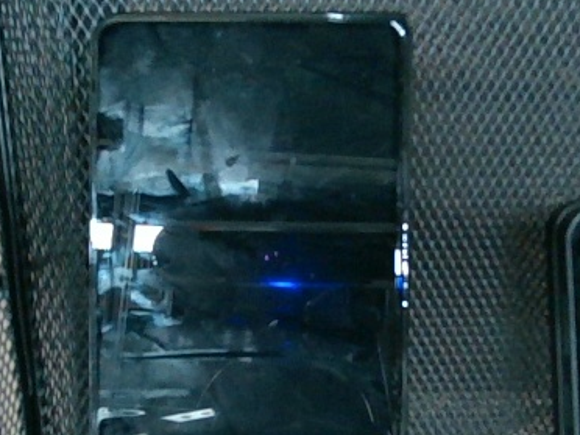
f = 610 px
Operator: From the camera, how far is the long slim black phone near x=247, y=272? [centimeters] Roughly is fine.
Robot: Depth: 14 cm.
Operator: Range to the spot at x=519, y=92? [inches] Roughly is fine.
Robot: Depth: 9 in.
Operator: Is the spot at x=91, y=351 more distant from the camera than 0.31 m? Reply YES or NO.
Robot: NO
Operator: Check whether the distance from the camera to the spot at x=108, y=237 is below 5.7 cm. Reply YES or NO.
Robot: NO
